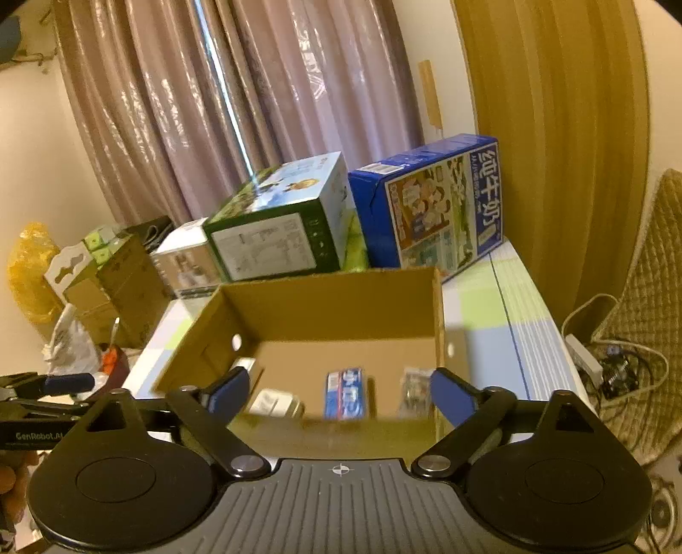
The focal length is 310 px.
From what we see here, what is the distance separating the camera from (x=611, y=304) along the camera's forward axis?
698mm

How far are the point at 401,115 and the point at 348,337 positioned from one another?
113.7 cm

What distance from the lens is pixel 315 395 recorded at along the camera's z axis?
43.9 cm

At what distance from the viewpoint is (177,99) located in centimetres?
120.4

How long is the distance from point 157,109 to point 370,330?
1569 millimetres

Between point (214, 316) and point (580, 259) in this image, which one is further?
point (580, 259)

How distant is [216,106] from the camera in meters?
1.22

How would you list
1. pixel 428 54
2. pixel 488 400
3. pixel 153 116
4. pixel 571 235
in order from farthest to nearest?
pixel 153 116 → pixel 428 54 → pixel 571 235 → pixel 488 400

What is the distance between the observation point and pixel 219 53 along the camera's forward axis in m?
1.04

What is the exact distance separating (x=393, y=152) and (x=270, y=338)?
115.4 centimetres

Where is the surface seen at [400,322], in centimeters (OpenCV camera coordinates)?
(8.6, 4.0, 45.7)

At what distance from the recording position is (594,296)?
715mm

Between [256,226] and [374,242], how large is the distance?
188 mm

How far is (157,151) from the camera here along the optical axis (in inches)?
52.53

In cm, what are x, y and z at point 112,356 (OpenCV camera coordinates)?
(-89.8, 24.0, 100.9)

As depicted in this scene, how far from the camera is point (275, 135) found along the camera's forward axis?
1334 millimetres

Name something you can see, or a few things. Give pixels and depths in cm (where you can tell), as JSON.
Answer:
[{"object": "blue pack", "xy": [346, 394], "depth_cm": 39.1}, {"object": "clear printed packet", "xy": [416, 390]}, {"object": "open cardboard box", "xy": [333, 307], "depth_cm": 46.4}, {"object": "blue milk carton", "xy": [431, 205], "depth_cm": 46.8}, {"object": "green carton", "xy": [281, 226], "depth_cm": 44.9}]

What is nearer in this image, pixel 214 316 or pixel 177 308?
pixel 214 316
